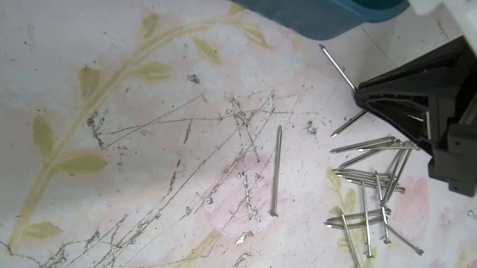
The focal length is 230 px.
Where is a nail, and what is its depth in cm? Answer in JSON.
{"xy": [278, 149], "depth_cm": 20.3}
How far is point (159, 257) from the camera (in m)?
0.18
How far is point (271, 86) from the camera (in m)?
0.20
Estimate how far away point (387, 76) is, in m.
0.19
